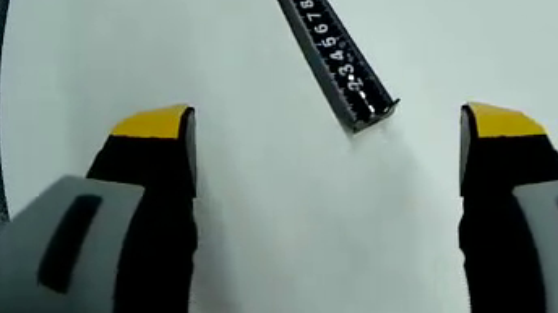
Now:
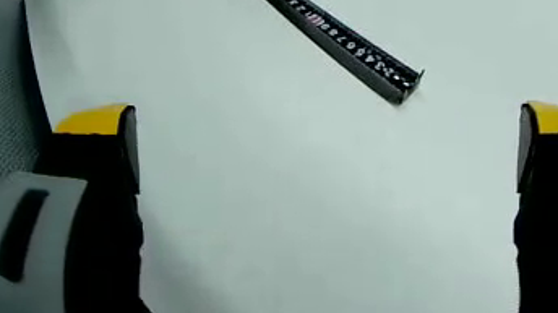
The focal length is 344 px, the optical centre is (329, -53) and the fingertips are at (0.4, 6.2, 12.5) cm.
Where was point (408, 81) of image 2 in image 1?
[376, 106]
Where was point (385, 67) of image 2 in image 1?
[352, 74]
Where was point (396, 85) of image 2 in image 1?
[355, 105]
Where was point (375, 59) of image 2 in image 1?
[345, 58]
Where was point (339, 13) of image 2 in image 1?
out of view
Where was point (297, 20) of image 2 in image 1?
out of view
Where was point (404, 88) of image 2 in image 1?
[366, 113]
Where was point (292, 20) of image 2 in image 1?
out of view
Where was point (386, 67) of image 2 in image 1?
[355, 75]
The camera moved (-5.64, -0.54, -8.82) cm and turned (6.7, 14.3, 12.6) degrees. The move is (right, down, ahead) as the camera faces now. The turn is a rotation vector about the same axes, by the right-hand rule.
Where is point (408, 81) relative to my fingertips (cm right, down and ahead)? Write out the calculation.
Same point in image 1: (376, 106)
Lens distortion: large, but it mostly cancels out here
With the camera's turn undone = (376, 106) rotated by (-6.7, -14.3, -12.6) degrees = (330, 149)
Disparity in x = 330 - 408 = -78 px
Pixels from centre = 330 - 329 = 1 px
Depth = (focal length × move right - pixels from centre × move ahead) / disparity = (344 × (-5.64) - 1 × (-8.82)) / (-78) = (-1940.16 - (-8.82)) / (-78) = -1931.34 / (-78) = 24.8 cm
Right of the camera ≈ 6.1 cm
Down from the camera ≈ 10.3 cm
Offset = (right, down, depth) - fingertips = (6.1, 10.3, 24.8) - (0.4, 6.2, 12.5) = (5.7, 4.1, 12.3) cm
If I closed now, would that point be between the fingertips? no
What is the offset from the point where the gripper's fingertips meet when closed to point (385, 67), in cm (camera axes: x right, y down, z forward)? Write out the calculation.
Same point in image 1: (352, 74)
Lens distortion: small
With the camera's turn undone = (352, 74) rotated by (-6.7, -14.3, -12.6) degrees = (299, 124)
Disparity in x = 299 - 385 = -86 px
Pixels from centre = 299 - 329 = -30 px
Depth = (focal length × move right - pixels from centre × move ahead) / disparity = (344 × (-5.64) - (-30) × (-8.82)) / (-86) = (-1940.16 - 264.6) / (-86) = -2204.76 / (-86) = 25.6 cm
Right of the camera ≈ 4.4 cm
Down from the camera ≈ 9.4 cm
Offset = (right, down, depth) - fingertips = (4.4, 9.4, 25.6) - (0.4, 6.2, 12.5) = (4.0, 3.2, 13.1) cm
If I closed now, would that point be between the fingertips? no
